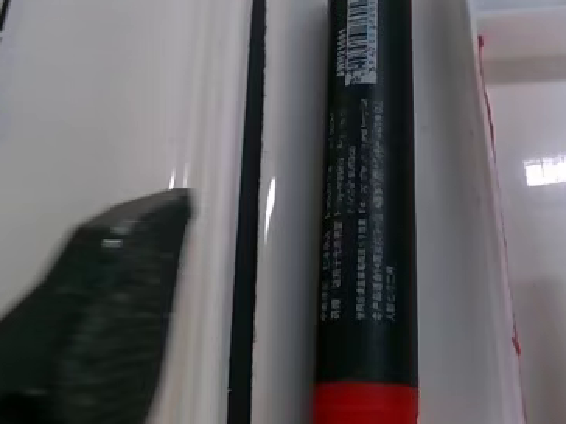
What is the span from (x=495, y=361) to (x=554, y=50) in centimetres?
6.7

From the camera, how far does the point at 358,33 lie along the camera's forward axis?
121mm

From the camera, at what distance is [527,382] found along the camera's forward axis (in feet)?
0.350

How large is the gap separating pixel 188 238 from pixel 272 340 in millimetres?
25

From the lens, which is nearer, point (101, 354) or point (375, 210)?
point (101, 354)

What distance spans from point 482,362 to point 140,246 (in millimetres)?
65

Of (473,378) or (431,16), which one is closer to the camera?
(473,378)

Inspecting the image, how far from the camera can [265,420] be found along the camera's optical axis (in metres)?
0.114

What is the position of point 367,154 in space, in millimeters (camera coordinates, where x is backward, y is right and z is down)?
(-113, 16, -11)

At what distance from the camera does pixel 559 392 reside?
0.105 m

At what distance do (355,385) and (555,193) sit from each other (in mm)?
55

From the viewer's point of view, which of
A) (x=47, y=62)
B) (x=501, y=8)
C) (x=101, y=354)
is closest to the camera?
(x=101, y=354)

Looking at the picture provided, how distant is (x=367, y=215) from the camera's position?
0.109 meters

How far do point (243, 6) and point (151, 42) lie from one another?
0.098 feet

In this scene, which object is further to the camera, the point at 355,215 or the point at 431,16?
the point at 431,16

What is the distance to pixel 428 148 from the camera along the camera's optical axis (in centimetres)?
12.7

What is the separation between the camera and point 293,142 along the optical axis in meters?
0.132

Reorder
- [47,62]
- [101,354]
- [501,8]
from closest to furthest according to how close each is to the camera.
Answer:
[101,354] → [47,62] → [501,8]

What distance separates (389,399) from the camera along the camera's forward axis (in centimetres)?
10.1

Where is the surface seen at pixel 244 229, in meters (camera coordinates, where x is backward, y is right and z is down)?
(-0.121, -0.007, 0.003)

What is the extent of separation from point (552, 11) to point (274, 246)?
0.075m

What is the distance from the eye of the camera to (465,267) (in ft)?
0.384

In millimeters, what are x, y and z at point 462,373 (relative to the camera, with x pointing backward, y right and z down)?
(-111, 32, 29)
